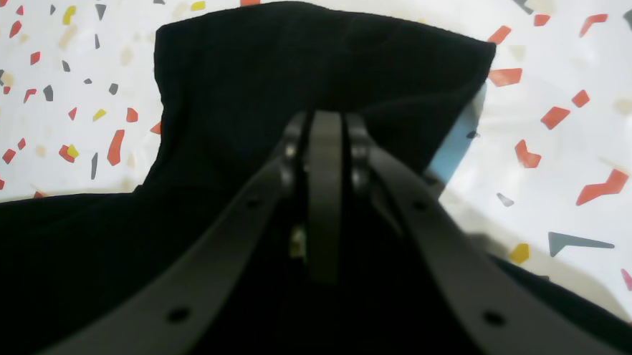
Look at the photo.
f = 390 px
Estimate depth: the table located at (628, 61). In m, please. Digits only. 0.15
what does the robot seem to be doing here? it looks like it's handling a piece of dark cloth, maybe to fold it or spread it out.
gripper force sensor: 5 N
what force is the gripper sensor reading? the gripper force sensor reads 5 N.
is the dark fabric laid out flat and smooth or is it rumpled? it's a bit rumpled, with some folds and uneven edges.
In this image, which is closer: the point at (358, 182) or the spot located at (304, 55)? point at (358, 182)
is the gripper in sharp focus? no, the gripper in the middle is dark and blurry, while the speckled surface behind it is much sharper.
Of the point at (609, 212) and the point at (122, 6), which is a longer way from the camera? point at (122, 6)
